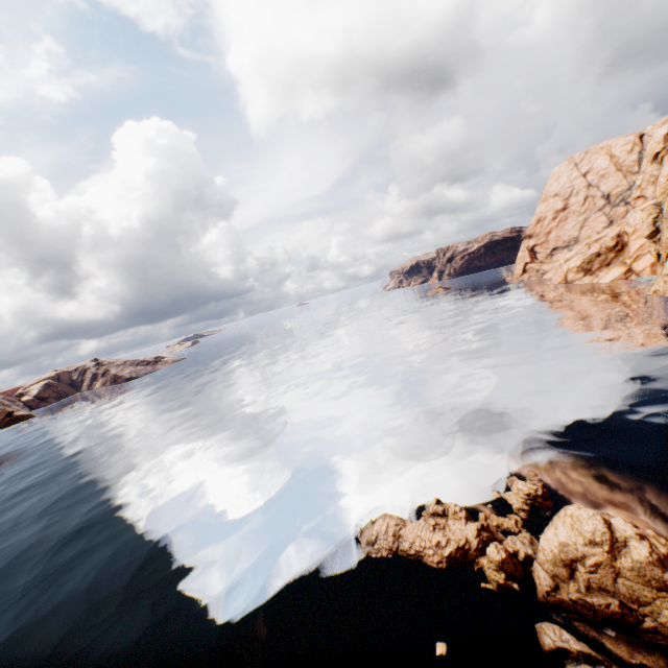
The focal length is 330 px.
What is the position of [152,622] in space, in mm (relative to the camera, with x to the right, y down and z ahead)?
(-8290, 13211, 15289)

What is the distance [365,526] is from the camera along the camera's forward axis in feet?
57.0

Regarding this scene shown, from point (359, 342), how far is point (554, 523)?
54418 millimetres

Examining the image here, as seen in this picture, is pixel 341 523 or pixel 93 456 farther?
pixel 93 456

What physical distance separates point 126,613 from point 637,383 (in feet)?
111

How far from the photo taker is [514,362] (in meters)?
33.8

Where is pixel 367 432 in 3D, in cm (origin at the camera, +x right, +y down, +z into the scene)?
(282, 819, 2773)

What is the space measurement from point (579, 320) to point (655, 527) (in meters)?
34.3

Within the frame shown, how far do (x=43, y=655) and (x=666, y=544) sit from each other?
25397mm

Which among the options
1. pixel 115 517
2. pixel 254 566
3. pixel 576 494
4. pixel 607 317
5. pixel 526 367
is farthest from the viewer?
pixel 607 317

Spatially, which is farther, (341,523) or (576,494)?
(341,523)

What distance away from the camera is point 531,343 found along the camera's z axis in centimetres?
3775

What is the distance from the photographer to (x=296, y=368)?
5944 cm

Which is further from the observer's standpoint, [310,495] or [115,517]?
[115,517]

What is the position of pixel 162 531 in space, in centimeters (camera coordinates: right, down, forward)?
(-1136, 1308, 2209)

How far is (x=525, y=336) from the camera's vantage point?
41.0m

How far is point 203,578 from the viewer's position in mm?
17078

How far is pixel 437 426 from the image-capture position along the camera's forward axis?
25.5 m

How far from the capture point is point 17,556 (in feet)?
79.2

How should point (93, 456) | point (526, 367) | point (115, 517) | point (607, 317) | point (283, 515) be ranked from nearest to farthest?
point (283, 515) → point (115, 517) → point (526, 367) → point (607, 317) → point (93, 456)

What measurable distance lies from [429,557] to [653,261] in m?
64.0

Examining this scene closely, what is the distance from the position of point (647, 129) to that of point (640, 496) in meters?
92.0

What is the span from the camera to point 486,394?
28.6 metres
